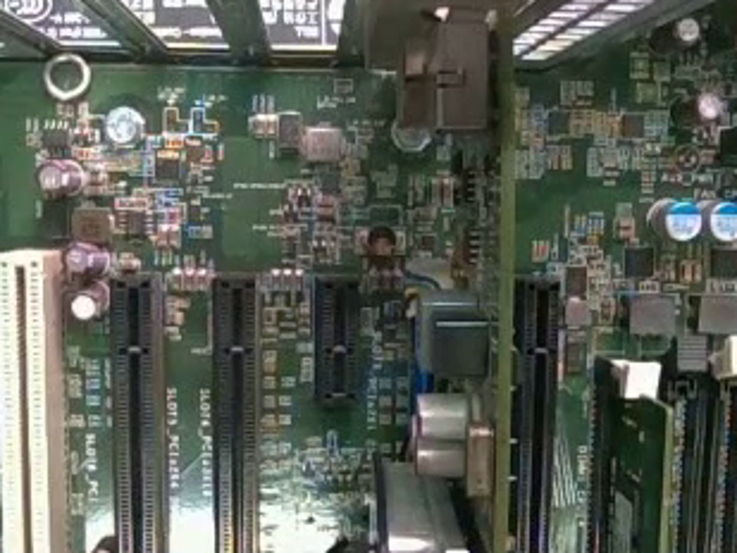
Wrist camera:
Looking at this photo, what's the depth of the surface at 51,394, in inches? 7.3 in.
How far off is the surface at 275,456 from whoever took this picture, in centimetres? 19.8 cm.
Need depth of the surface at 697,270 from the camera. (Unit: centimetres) 20.1 cm.
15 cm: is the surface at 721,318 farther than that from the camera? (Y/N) Y.
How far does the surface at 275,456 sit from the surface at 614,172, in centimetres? 9.3 cm.
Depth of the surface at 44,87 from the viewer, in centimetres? 18.9 cm.
